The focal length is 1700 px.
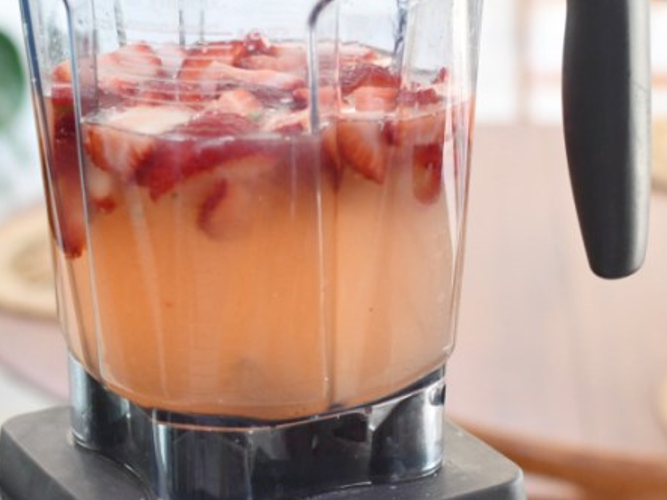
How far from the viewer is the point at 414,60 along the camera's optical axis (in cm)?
71

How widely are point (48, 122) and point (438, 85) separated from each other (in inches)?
6.6

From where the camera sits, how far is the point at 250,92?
0.67 meters

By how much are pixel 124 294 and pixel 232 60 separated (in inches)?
4.2

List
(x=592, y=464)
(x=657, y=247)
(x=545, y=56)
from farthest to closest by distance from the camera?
(x=545, y=56) > (x=657, y=247) > (x=592, y=464)

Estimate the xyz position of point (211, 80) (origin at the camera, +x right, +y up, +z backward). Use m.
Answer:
(-0.05, 0.07, -0.68)

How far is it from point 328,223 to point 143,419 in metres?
0.13

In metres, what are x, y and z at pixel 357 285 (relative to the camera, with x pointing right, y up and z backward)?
(0.01, -0.01, -0.70)

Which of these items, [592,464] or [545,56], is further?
[545,56]

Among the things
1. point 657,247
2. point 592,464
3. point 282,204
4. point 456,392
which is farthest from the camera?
point 657,247

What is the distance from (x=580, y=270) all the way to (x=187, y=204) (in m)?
1.28

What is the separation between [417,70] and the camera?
2.32ft

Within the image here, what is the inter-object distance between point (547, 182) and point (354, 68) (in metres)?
1.54

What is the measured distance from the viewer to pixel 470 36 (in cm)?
72

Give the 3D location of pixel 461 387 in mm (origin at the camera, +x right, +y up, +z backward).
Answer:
(120, -129, -1601)

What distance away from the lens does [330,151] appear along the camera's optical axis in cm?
67

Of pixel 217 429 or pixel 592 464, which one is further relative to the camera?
pixel 592 464

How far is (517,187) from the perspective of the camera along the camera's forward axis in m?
2.19

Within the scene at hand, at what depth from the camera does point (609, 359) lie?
1.67 metres

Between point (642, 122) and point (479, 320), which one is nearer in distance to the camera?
point (642, 122)

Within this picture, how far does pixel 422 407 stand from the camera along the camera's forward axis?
2.42 feet

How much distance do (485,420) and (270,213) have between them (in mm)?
874

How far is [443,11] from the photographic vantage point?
704 mm
